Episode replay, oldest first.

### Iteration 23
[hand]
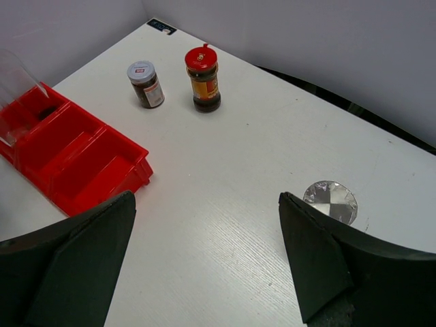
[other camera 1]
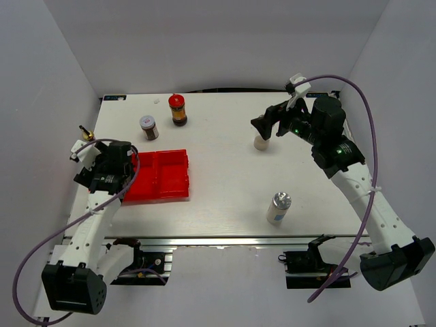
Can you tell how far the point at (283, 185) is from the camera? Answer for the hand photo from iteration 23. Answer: about 20.8 inches

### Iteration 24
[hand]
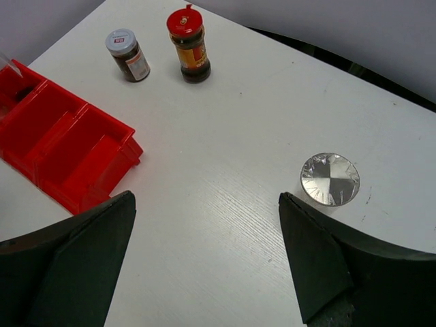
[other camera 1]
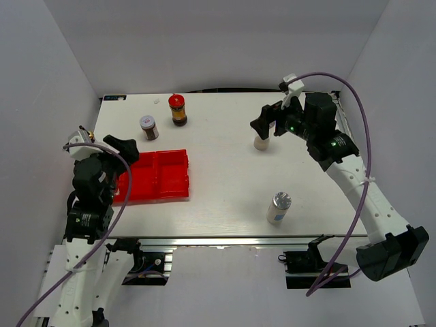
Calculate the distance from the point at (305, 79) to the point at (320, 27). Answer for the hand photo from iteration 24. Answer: about 4.7 inches
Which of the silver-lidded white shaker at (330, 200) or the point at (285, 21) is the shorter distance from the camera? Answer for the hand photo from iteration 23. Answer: the silver-lidded white shaker at (330, 200)
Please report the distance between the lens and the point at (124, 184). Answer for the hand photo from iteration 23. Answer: about 19.4 inches
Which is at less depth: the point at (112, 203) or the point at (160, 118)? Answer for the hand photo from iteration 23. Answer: the point at (112, 203)
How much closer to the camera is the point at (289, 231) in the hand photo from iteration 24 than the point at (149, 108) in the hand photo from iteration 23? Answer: 20.9 inches
